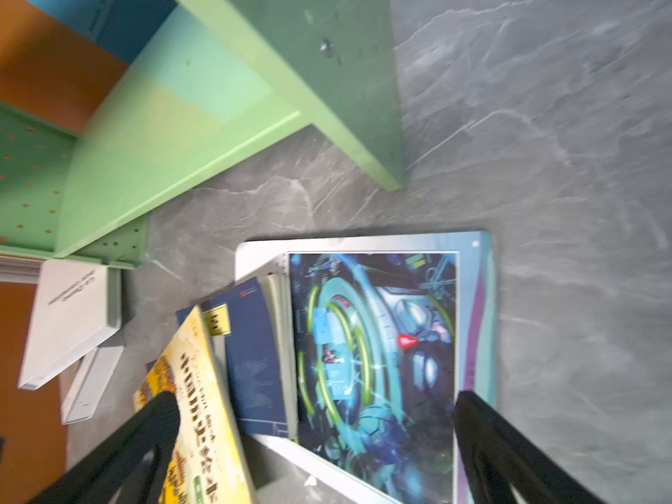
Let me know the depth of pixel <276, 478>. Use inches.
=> 10.3 inches
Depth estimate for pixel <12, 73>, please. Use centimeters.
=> 38.7 centimeters
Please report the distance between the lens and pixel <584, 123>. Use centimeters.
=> 18.3 centimeters
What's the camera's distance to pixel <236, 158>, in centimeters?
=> 17.2 centimeters
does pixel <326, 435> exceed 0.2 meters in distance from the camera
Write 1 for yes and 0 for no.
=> 1
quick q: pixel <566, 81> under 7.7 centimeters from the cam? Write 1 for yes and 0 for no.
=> 0
